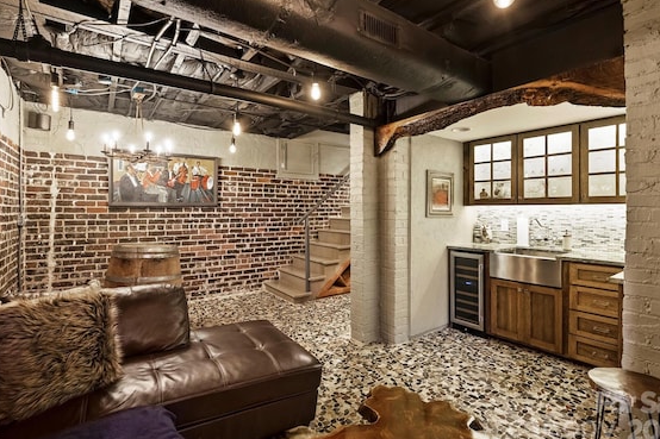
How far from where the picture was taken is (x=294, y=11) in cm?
145

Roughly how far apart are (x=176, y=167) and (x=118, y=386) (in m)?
3.43

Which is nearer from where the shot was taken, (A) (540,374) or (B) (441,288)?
(A) (540,374)

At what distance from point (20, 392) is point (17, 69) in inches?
117

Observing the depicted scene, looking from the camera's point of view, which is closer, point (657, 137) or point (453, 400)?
point (657, 137)

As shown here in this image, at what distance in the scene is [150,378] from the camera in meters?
1.72

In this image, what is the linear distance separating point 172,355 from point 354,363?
58.4 inches

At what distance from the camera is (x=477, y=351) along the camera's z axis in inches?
121

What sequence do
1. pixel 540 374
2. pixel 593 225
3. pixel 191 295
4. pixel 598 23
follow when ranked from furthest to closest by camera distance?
pixel 191 295, pixel 593 225, pixel 540 374, pixel 598 23

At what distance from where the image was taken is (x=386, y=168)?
3258 mm

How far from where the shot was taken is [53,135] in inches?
154

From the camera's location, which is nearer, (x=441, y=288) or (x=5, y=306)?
(x=5, y=306)

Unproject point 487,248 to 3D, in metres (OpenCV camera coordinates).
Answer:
(1.64, 0.29, 3.42)

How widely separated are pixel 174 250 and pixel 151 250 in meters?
0.19

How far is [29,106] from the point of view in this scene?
3.76m

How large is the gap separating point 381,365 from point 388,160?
186 centimetres

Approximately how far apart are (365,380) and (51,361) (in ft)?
6.33

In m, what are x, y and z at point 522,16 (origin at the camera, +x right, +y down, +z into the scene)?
(1.22, -1.29, 2.03)

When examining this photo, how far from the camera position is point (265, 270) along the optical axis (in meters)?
5.37

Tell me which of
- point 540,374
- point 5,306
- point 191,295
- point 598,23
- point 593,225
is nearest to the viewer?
point 5,306

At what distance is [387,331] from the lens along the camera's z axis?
10.8ft

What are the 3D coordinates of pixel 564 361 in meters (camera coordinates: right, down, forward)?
(2.02, 1.22, 2.87)

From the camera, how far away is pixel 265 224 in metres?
5.34
